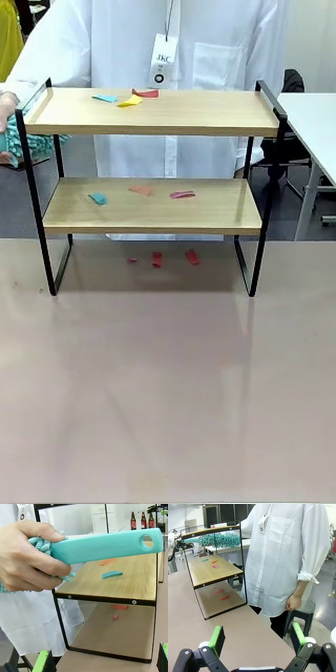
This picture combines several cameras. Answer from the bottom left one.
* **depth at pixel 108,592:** 360 mm
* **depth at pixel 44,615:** 619 mm
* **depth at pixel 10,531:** 235 mm
